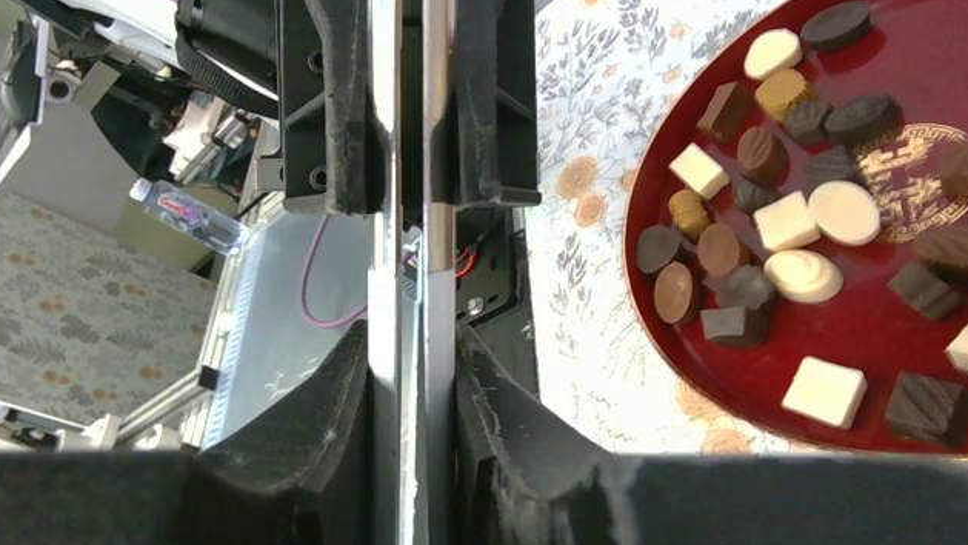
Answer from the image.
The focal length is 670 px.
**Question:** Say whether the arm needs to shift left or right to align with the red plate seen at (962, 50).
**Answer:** I'm going with right.

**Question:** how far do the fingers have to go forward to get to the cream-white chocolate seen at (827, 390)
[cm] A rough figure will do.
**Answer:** That'd be 7 cm.

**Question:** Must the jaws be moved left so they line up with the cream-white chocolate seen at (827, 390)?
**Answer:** No

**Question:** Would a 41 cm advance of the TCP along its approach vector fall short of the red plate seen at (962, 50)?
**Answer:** No

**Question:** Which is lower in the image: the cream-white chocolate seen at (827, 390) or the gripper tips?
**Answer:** In the image, the cream-white chocolate seen at (827, 390) appears lower than the gripper tips.

